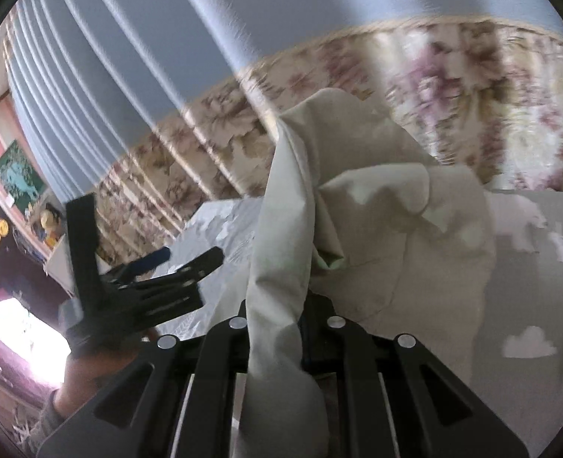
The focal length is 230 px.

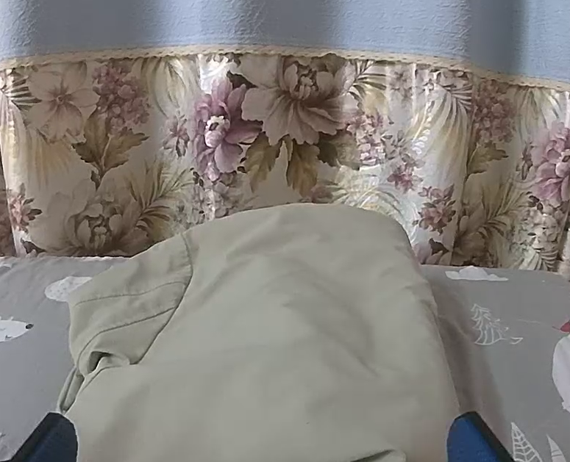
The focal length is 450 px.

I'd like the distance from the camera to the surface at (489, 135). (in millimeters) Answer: Around 617 mm.
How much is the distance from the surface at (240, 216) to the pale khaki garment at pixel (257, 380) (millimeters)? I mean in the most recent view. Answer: It's about 193 mm.
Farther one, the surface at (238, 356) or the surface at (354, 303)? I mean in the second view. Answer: My answer is the surface at (354, 303).
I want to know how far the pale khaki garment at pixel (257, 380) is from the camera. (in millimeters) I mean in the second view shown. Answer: I'd estimate 201 mm.
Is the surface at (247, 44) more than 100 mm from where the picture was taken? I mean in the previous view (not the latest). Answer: yes
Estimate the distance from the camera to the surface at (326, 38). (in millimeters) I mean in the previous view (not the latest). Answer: Around 255 mm.
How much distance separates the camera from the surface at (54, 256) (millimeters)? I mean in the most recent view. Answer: The camera is 531 mm from the surface at (54, 256).
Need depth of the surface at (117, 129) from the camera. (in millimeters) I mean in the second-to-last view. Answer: Its depth is about 477 mm.
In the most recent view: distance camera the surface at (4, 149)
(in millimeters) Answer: It's roughly 477 mm from the lens.
